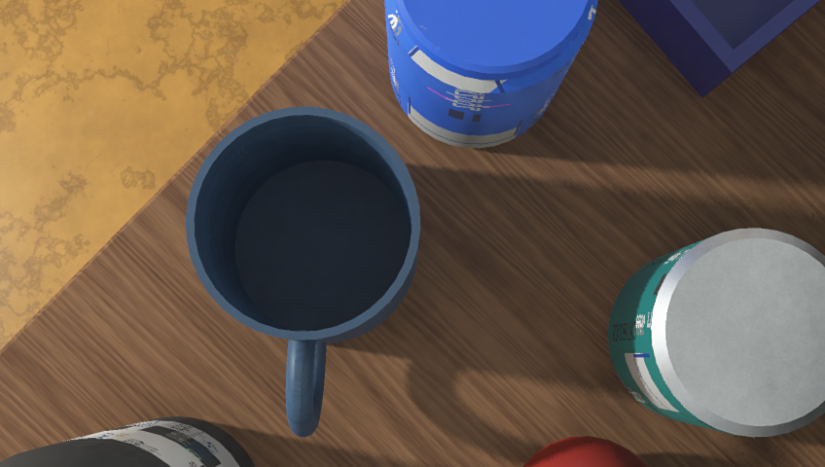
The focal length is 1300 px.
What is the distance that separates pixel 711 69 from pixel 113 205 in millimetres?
907

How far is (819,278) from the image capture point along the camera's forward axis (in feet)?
1.509

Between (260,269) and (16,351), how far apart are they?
11.2 cm

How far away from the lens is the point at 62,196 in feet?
4.396

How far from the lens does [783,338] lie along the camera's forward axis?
458 millimetres

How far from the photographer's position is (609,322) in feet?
1.844

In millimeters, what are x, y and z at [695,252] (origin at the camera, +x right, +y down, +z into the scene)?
(100, 7, 463)

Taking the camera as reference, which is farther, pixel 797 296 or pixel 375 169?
pixel 375 169

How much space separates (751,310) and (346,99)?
8.21 inches

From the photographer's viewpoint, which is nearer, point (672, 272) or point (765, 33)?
point (672, 272)

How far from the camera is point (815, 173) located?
57.5 cm

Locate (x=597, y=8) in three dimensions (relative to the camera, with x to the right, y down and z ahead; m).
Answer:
(0.083, -0.100, 0.581)

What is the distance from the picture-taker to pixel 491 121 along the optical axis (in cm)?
50.5

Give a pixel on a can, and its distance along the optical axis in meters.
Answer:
[727, 334], 0.458 meters

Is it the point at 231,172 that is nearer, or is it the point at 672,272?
the point at 672,272

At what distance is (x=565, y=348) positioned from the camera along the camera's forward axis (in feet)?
1.861

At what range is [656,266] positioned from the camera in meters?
0.513

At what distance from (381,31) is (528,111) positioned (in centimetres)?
10.1
